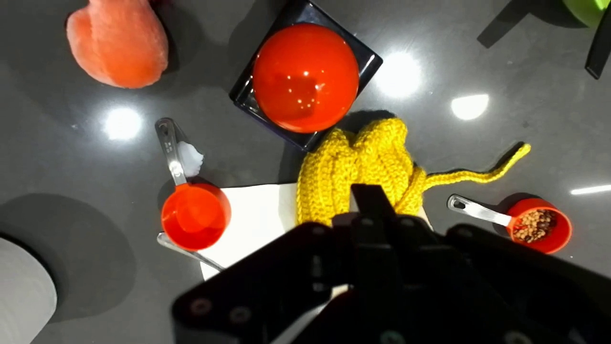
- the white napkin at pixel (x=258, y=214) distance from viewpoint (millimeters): 434
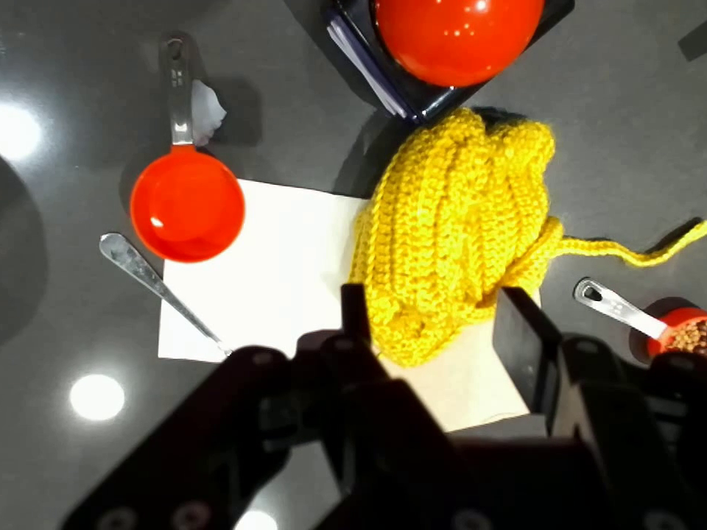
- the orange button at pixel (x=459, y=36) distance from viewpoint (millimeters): 273
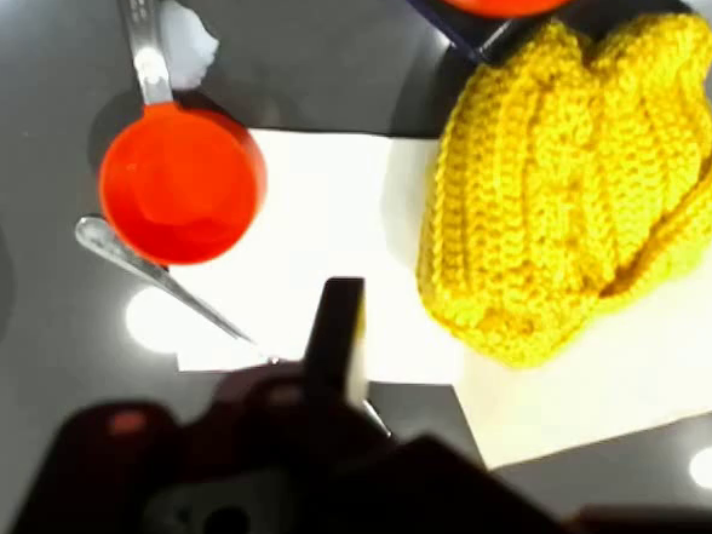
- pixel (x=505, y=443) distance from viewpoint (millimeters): 529
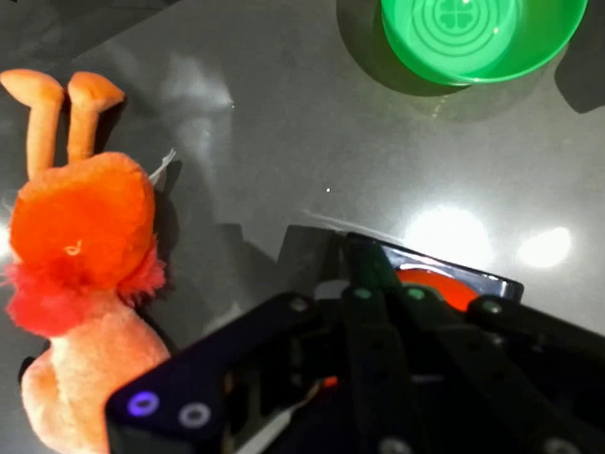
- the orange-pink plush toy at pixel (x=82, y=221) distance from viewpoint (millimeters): 234
